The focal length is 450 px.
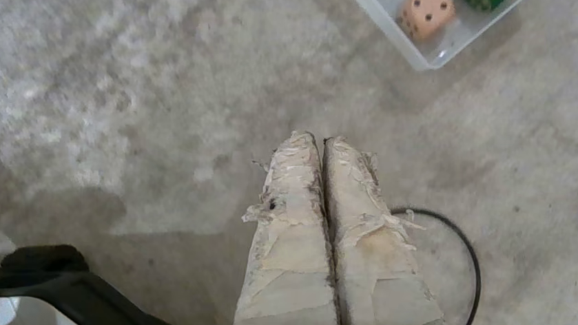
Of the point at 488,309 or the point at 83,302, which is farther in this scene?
the point at 488,309

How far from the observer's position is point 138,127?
1.934ft

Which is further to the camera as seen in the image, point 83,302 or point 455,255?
point 455,255

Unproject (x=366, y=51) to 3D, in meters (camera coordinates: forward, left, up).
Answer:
(0.575, -0.098, 0.142)

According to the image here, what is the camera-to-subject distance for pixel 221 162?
584 mm

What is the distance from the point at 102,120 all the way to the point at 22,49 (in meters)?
0.148

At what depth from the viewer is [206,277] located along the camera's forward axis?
0.588 m

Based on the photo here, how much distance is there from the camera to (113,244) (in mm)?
594

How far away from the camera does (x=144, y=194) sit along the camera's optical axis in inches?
23.23

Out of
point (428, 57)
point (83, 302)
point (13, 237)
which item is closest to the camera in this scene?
point (83, 302)

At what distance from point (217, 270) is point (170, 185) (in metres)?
0.130

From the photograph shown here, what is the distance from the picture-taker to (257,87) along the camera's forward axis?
58.2cm

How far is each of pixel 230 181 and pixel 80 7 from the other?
1.016ft

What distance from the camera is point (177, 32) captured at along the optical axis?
586 millimetres

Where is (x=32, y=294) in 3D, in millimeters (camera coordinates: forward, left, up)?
(334, 200, -103)

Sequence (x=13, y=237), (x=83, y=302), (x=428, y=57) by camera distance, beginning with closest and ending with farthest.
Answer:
(x=83, y=302), (x=428, y=57), (x=13, y=237)

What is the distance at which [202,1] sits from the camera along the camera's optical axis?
58.5 centimetres

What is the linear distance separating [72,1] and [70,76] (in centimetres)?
10.0

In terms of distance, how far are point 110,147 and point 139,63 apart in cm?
11.9

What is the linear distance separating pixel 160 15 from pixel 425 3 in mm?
335

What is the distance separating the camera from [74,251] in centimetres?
56.2

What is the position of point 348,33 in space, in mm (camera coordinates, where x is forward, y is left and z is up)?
(576, -75, 166)
